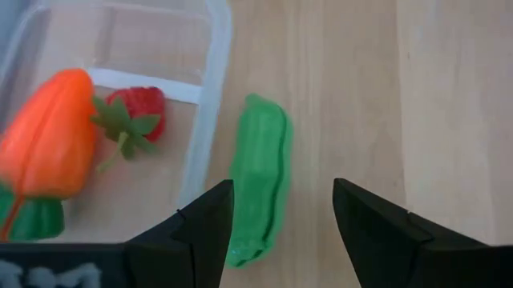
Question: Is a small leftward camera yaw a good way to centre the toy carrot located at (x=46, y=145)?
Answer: yes

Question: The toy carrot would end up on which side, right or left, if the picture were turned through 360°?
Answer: left

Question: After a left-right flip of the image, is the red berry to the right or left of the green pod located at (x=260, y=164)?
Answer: right

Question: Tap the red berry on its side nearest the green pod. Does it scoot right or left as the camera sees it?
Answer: left

